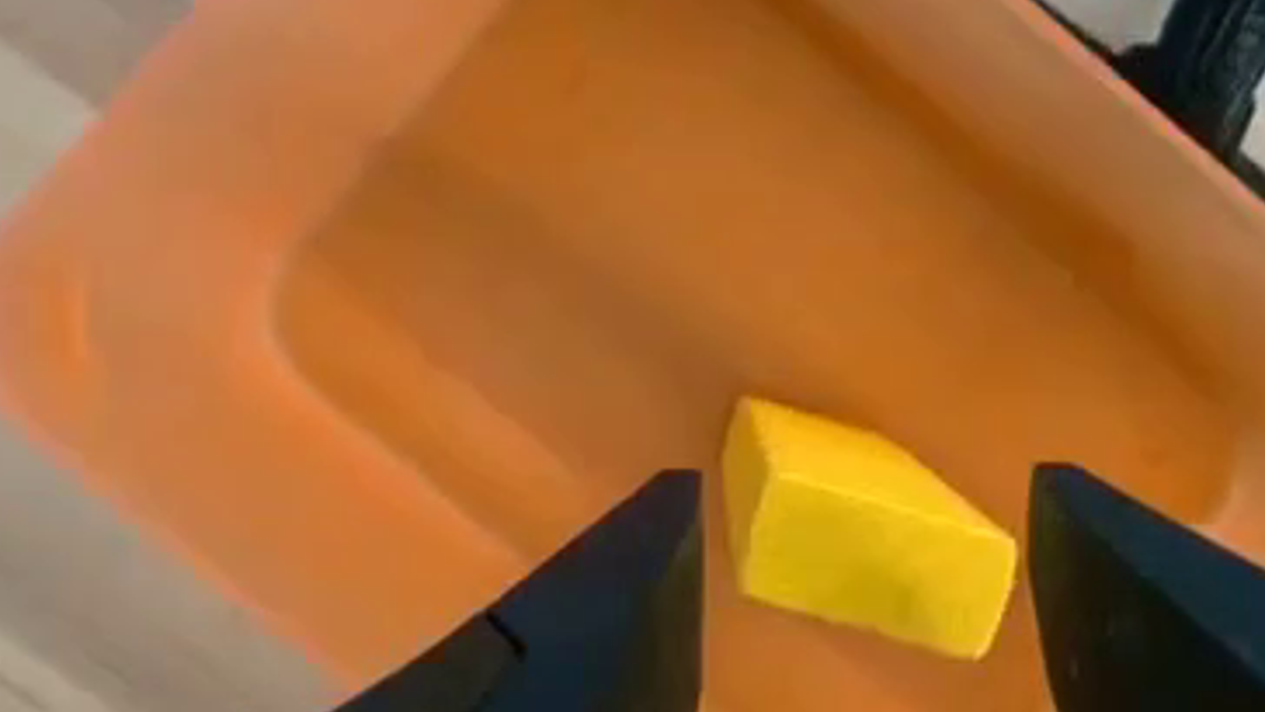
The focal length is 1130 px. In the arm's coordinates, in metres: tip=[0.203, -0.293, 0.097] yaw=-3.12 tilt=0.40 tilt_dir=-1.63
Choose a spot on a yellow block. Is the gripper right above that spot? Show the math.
Yellow block: at (863, 526)
Spot straight below the gripper: (864, 493)
Gap right in the picture: about 0.000 m
Gap up in the picture: about -0.003 m
Picture right, in the arm's axes = (cos(yaw), sin(yaw)) = (cos(-3.12), sin(-3.12)) = (-1.000, -0.022)
Picture up, in the arm's axes = (-sin(yaw), cos(yaw)) = (0.022, -1.000)
Move = gap right * picture right + gap up * picture up = 0.000 * (-1.000, -0.022) + (-0.003) * (0.022, -1.000) = (0.000, 0.003) m
New position = tip + move = (0.203, -0.293) + (0.000, 0.003) = (0.203, -0.290) m
Distance to move = sqrt(0.000^2 + 0.003^2) = 0.003 m
Lined up (within 0.02 m)? 0.003 < 0.02, so yes
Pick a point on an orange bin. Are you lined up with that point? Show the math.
Orange bin: at (338, 213)
Spot straight below the gripper: (864, 493)
Gap right in the picture: about -0.089 m
Gap up in the picture: about 0.042 m
Picture right, in the arm's axes = (cos(yaw), sin(yaw)) = (cos(-3.12), sin(-3.12)) = (-1.000, -0.022)
Picture up, in the arm's axes = (-sin(yaw), cos(yaw)) = (0.022, -1.000)
Move = gap right * picture right + gap up * picture up = -0.089 * (-1.000, -0.022) + 0.042 * (0.022, -1.000) = (0.090, -0.040) m
New position = tip + move = (0.203, -0.293) + (0.090, -0.040) = (0.293, -0.333) m
Distance to move = sqrt(0.090^2 + (-0.040)^2) = 0.098 m
Lined up (within 0.02 m)? 0.098 >= 0.02, so no
